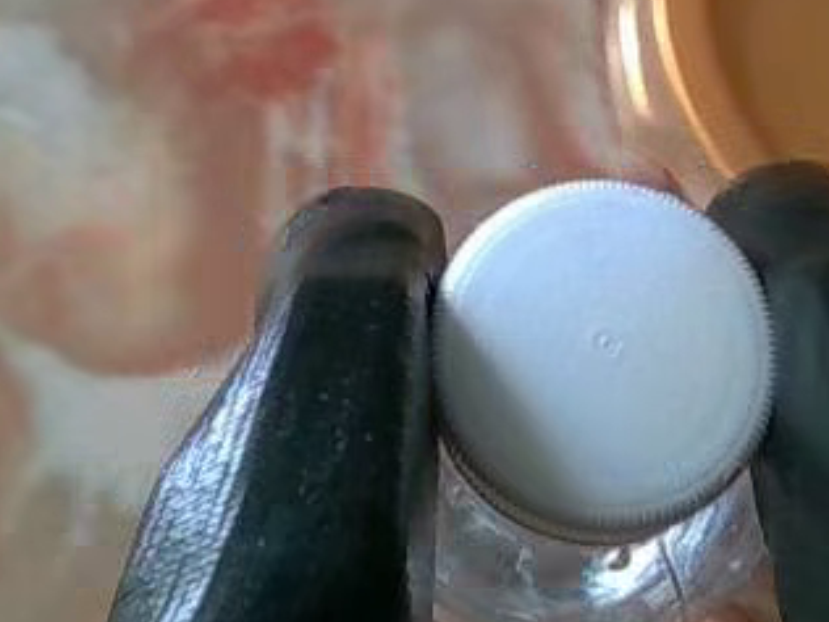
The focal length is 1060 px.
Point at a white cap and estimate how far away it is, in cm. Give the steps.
Location: (604, 318)
Endpoints: (604, 182), (604, 539)
Apparent size = 539 − 182 = 357 px
Physical size ≈ 2.8 cm
Depth = focal length × physical size / apparent size = 1060 × 2.8 / 357 = 8.3 cm
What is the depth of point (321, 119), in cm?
24.5
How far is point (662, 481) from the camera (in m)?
0.077
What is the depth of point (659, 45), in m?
0.195
